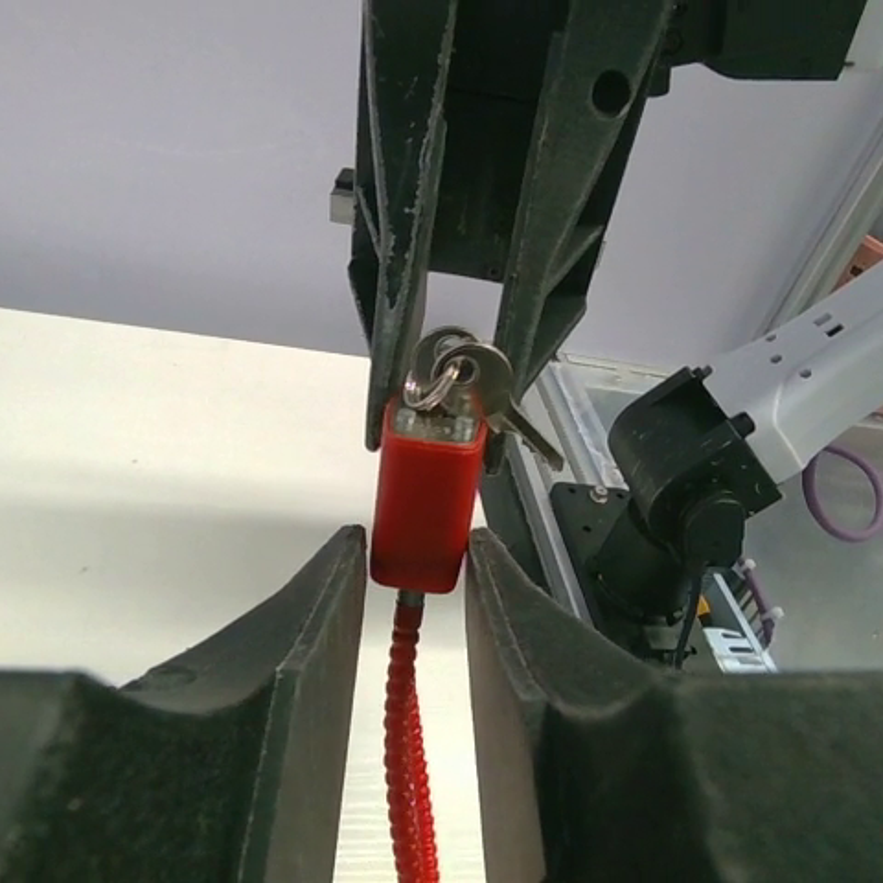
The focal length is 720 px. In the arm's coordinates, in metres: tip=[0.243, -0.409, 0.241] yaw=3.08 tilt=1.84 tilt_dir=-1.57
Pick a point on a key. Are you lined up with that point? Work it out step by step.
Key: at (486, 368)
Going straight down, the gripper lands at: (409, 540)
Offset right in the image ≈ 0.006 m
Offset up in the image ≈ 0.002 m
Image right, in the arm's axes = (cos(yaw), sin(yaw)) = (cos(3.08), sin(3.08)) = (-0.998, 0.062)
Image up, in the arm's axes = (-sin(yaw), cos(yaw)) = (-0.062, -0.998)
Move = offset right × image right + offset up × image up = 0.006 × (-0.998, 0.062) + 0.002 × (-0.062, -0.998) = (-0.006, -0.002) m
Target = tip + move = (0.243, -0.409) + (-0.006, -0.002) = (0.237, -0.411) m
Distance to move = √((-0.006)² + (-0.002)²) = 0.006 m
Lined up (within 0.02 m)? 0.006 < 0.02, so yes
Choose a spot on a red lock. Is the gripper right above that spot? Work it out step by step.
Red lock: at (433, 449)
Going straight down, the gripper lands at: (409, 540)
Offset right in the image ≈ -0.002 m
Offset up in the image ≈ -0.013 m (measured in the arm's xy plane; from this camera angle, the point appears above the landing spot)
Image right, in the arm's axes = (cos(yaw), sin(yaw)) = (cos(3.08), sin(3.08)) = (-0.998, 0.062)
Image up, in the arm's axes = (-sin(yaw), cos(yaw)) = (-0.062, -0.998)
Move = offset right × image right + offset up × image up = -0.002 × (-0.998, 0.062) + (-0.013) × (-0.062, -0.998) = (0.003, 0.013) m
Target = tip + move = (0.243, -0.409) + (0.003, 0.013) = (0.246, -0.396) m
Distance to move = √(0.003² + 0.013²) = 0.013 m
Lined up (within 0.02 m)? 0.013 < 0.02, so yes
